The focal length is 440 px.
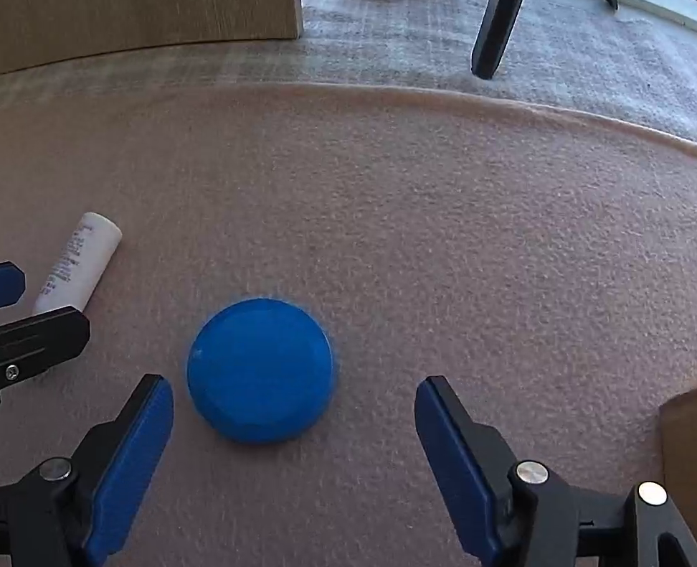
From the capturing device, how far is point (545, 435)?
14.1cm

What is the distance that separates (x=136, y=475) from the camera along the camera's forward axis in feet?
0.265

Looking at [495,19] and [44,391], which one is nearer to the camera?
[44,391]

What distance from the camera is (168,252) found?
177mm

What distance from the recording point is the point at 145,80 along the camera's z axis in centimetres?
23.6

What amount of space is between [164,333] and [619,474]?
0.184 m

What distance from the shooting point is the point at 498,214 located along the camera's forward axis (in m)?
0.180

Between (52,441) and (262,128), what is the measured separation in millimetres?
173

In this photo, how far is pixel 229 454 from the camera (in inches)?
5.54

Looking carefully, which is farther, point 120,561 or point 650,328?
point 650,328

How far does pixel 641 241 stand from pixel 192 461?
20.9 cm

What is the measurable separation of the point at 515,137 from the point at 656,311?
0.348 ft

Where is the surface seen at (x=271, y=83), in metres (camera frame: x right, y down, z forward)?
(-0.039, -0.105, 0.215)

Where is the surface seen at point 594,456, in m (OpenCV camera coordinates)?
(0.091, 0.063, 0.136)

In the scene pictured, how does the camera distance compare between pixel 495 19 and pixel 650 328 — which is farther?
pixel 495 19

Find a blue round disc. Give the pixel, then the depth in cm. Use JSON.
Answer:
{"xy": [262, 370], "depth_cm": 14.1}

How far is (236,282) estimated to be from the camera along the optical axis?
17.0 centimetres

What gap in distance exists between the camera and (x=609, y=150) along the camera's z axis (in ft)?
0.644
